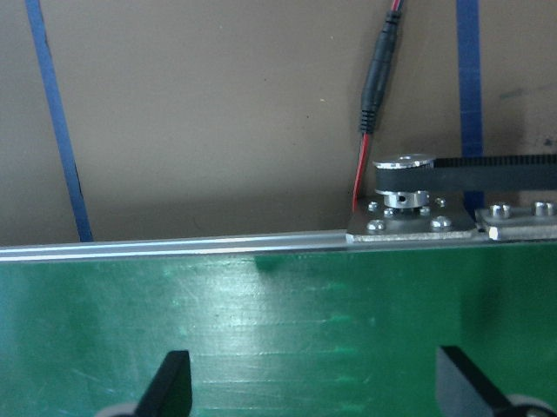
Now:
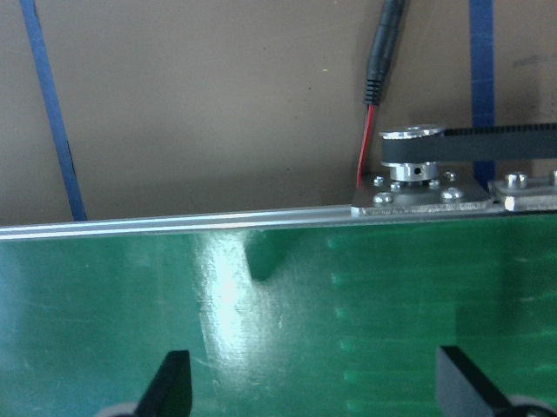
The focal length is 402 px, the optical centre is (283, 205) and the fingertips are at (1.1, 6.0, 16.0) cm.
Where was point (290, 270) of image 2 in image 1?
[286, 290]
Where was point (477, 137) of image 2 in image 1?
[465, 169]
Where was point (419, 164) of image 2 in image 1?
[410, 193]
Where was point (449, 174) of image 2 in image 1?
[440, 200]
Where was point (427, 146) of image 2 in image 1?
[418, 176]
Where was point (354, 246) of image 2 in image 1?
[348, 270]
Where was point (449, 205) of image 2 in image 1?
[437, 233]
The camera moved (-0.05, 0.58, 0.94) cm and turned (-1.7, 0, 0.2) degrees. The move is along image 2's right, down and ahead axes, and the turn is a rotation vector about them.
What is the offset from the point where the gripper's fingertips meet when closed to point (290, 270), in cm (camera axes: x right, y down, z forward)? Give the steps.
In image 1: (286, 290)
Lens distortion: small
With the camera's turn undone = (286, 290) rotated by (1.7, 0, -0.2) degrees = (286, 278)
Shift in y = 278 - 270 = 8 px, too small to triangulate
Estimated depth ~ 16.0 cm
Right of the camera = (x - centre x) * depth / focal length = (290 - 283) * 16.0 / 402 = 0.3 cm
Down from the camera = (y - centre y) * depth / focal length = (270 - 205) * 16.0 / 402 = 2.6 cm
From the fingertips = (right, down, depth) - fingertips = (0.3, 2.6, 16.0) - (1.1, 6.0, 16.0) = (-0.8, -3.4, 0.0) cm
Between the fingers? no
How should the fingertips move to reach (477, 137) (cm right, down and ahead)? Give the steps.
In image 1: (465, 169)
Lens distortion: small
With the camera's turn undone = (465, 169) rotated by (1.7, 0, -0.2) degrees = (465, 156)
Shift in y = 156 - 137 = 19 px
Pixels from centre = 156 - 205 = -49 px
Depth = (focal length * move down - pixels from centre * move ahead) / shift = (402 * 0.58 - (-49) * 0.94) / 19 = (233.16 - (-46.06)) / 19 = 279.22 / 19 = 14.7 cm
Right of the camera = (x - centre x) * depth / focal length = (477 - 283) * 14.7 / 402 = 7.1 cm
Down from the camera = (y - centre y) * depth / focal length = (137 - 205) * 14.7 / 402 = -2.5 cm
From the fingertips = (right, down, depth) - fingertips = (7.1, -2.5, 14.7) - (1.1, 6.0, 16.0) = (6.0, -8.5, -1.3) cm
Between the fingers? no
